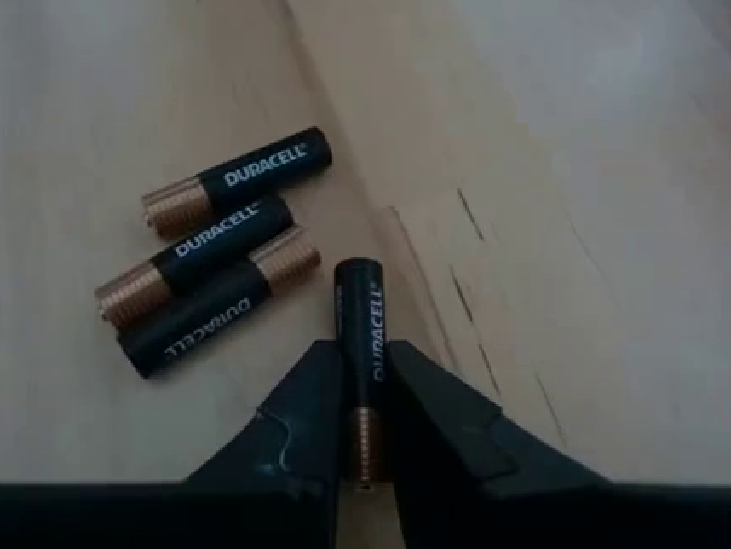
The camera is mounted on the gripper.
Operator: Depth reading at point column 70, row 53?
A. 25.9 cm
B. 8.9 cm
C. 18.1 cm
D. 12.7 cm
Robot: D. 12.7 cm
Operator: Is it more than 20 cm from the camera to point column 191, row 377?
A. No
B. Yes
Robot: A. No
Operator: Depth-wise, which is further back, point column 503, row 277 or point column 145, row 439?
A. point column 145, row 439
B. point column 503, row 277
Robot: B. point column 503, row 277
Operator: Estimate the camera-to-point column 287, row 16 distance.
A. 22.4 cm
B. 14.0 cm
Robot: B. 14.0 cm
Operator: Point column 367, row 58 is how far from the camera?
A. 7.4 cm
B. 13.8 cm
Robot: B. 13.8 cm
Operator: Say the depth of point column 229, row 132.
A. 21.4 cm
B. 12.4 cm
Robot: B. 12.4 cm
